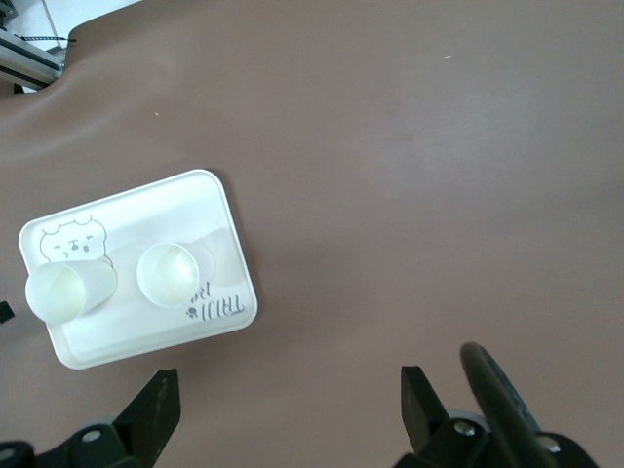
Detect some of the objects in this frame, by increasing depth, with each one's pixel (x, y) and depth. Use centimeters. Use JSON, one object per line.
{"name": "white plastic cup", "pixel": [57, 292], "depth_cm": 45.0}
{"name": "white plastic cup", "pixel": [169, 275], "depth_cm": 48.0}
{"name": "white rectangular tray", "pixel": [191, 206], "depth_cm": 50.8}

